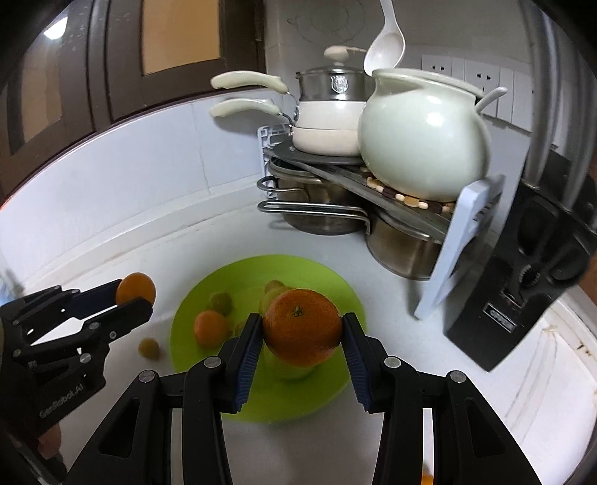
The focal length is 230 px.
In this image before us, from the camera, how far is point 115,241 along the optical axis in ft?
1.18

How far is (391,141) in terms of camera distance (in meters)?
0.18

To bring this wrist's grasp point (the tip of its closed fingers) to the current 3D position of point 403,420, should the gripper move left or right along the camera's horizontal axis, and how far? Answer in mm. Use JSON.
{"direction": "right", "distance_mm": 27}

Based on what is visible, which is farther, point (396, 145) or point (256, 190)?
point (256, 190)

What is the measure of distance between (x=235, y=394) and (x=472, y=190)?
19.9 centimetres

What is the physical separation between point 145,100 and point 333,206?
17.30 inches

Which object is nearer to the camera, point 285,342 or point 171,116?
point 285,342

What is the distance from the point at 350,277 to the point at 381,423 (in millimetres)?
199

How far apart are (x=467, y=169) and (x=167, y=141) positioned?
46.1cm

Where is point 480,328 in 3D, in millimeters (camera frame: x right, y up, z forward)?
(189, -76, 181)

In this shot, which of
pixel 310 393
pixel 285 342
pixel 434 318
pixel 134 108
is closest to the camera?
pixel 285 342

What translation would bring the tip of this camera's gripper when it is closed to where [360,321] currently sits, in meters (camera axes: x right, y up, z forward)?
(0.062, -0.033, 0.107)

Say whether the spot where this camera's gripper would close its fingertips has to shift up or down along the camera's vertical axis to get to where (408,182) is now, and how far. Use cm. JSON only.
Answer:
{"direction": "up", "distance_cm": 10.8}

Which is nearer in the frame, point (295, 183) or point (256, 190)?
point (295, 183)

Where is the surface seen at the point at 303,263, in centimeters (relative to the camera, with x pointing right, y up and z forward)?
(0.2, -0.9, 31.1)

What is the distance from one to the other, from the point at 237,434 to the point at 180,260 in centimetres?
29.4

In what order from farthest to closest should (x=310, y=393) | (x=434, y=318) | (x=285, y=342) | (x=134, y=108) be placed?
(x=134, y=108) > (x=434, y=318) > (x=310, y=393) > (x=285, y=342)

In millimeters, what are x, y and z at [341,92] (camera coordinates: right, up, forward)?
(57, 237, 268)

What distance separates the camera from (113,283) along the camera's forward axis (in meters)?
0.13

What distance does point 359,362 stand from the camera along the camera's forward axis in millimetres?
81

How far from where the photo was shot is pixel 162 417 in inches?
2.10

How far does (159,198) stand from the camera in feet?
1.28

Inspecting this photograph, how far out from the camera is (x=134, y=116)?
308 mm

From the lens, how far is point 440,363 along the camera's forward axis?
0.20m

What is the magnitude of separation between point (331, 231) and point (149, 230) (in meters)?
0.36

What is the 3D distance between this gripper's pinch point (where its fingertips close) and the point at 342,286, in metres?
0.15

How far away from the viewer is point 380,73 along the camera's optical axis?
154 millimetres
